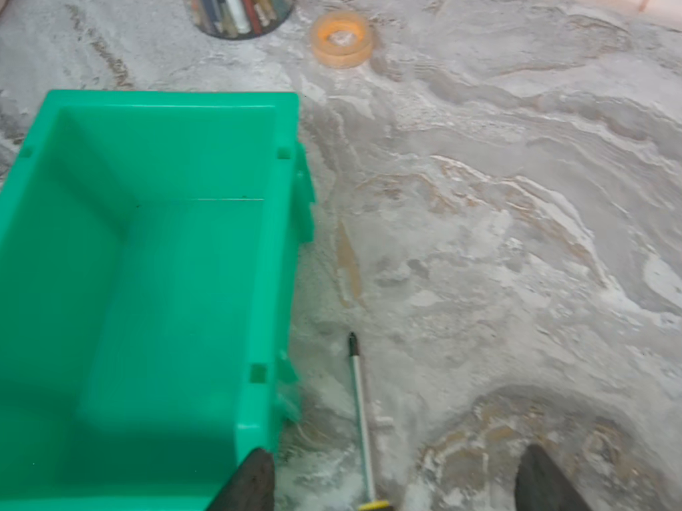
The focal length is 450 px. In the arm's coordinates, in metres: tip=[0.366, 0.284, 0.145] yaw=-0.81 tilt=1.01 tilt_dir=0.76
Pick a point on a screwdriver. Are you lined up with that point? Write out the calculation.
Screwdriver: at (370, 482)
Where the gripper would land if it went straight down: (391, 491)
Error right in the picture ≈ -0.009 m
Error up in the picture ≈ 0.003 m
Picture right, in the arm's axes = (cos(yaw), sin(yaw)) = (cos(-0.81), sin(-0.81)) = (0.689, -0.724)
Picture up, in the arm's axes = (-sin(yaw), cos(yaw)) = (0.724, 0.689)
Move = error right × picture right + error up × picture up = -0.009 × (0.689, -0.724) + 0.003 × (0.724, 0.689) = (-0.004, 0.009) m
Target = tip + move = (0.366, 0.284) + (-0.004, 0.009) = (0.362, 0.293) m
Distance to move = √((-0.004)² + 0.009²) = 0.010 m
Lined up (within 0.02 m)? 0.010 < 0.02, so yes
